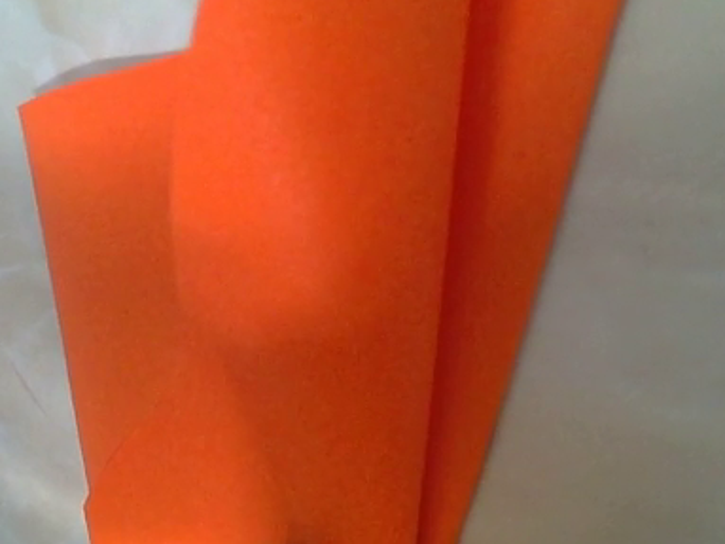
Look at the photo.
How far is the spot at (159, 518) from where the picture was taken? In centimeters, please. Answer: 10.2 centimeters
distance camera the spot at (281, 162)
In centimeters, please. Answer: 7.8 centimeters
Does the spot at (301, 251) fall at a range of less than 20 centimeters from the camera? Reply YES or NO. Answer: YES
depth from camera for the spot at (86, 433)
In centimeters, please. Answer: 11.2 centimeters
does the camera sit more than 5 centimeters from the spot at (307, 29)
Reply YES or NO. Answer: YES
